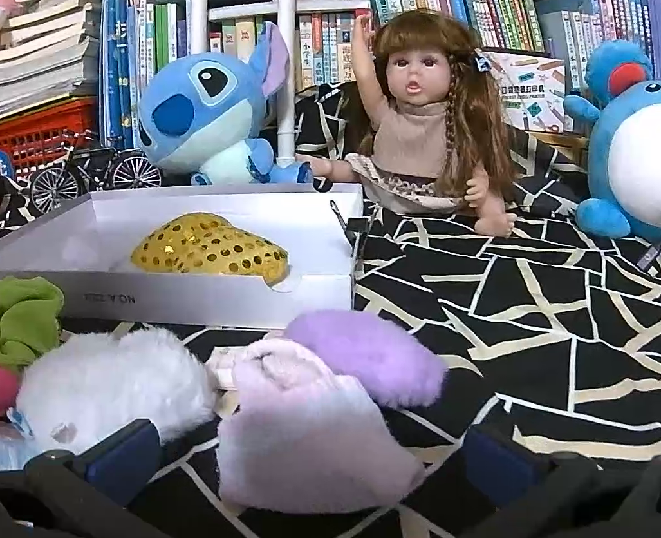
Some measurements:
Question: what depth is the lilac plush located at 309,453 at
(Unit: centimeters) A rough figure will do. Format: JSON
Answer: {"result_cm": 14}

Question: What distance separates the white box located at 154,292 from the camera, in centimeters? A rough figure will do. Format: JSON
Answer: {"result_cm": 27}

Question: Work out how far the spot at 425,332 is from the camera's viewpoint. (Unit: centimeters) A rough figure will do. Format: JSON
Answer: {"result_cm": 28}

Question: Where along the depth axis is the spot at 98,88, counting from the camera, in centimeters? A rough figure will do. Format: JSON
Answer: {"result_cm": 56}

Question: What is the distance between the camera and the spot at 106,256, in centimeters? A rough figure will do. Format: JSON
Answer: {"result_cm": 38}

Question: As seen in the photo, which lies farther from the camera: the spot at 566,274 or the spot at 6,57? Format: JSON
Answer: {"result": "spot at 6,57"}

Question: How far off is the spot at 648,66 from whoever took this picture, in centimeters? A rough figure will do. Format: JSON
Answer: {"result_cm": 43}

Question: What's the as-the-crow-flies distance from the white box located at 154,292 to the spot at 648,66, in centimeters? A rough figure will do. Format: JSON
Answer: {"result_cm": 56}

